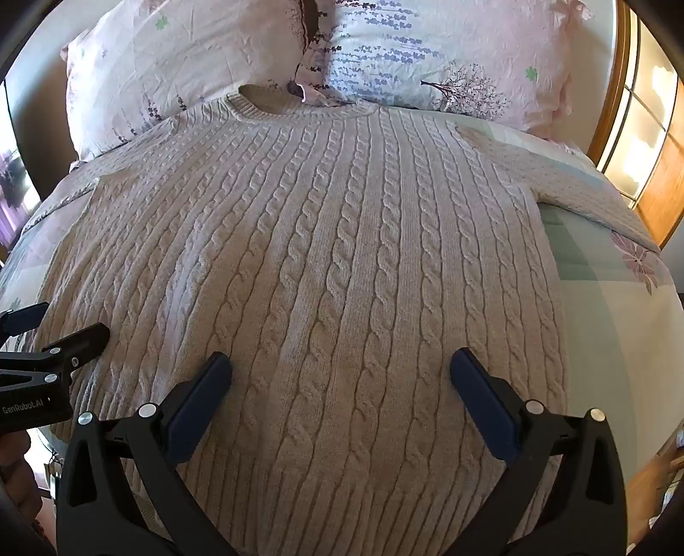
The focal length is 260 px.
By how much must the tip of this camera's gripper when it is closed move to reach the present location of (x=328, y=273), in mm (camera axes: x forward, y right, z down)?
(7, -8, -43)

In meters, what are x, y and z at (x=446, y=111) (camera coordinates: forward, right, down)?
(0.321, 0.162, -0.269)

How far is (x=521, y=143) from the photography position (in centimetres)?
27.6

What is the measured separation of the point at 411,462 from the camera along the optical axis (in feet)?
0.27

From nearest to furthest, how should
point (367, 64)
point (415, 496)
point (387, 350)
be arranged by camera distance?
point (415, 496) < point (387, 350) < point (367, 64)

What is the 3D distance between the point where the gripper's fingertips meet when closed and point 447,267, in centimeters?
7.4

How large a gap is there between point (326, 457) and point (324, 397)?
2.5 cm

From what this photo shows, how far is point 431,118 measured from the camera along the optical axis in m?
0.28

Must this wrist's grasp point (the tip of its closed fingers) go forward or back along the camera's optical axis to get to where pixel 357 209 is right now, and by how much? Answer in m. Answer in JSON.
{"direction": "forward", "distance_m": 0.039}

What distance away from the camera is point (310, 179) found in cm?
19.3

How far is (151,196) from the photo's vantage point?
0.19 m

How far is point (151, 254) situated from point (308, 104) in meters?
0.31

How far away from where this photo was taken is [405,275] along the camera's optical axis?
135 mm

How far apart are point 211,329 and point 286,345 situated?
0.04 m

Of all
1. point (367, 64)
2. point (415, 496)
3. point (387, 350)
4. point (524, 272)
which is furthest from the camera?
point (367, 64)

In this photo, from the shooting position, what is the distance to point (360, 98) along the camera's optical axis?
32.2 cm

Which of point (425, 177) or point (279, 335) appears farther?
point (425, 177)

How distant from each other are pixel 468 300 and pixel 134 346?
0.586 feet

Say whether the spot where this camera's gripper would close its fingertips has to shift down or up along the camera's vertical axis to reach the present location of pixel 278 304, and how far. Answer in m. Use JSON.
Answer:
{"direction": "up", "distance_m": 0.028}

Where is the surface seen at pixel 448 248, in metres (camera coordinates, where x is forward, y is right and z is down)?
(0.146, 0.063, -0.022)

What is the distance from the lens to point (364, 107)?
1.037ft

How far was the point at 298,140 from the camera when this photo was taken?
24.6 centimetres

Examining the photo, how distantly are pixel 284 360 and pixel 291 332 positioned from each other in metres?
0.01

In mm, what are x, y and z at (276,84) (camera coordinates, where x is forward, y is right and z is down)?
(305, -99, -303)

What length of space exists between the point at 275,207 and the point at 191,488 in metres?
0.17

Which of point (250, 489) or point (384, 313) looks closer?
point (250, 489)

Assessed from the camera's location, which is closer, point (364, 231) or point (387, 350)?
point (387, 350)
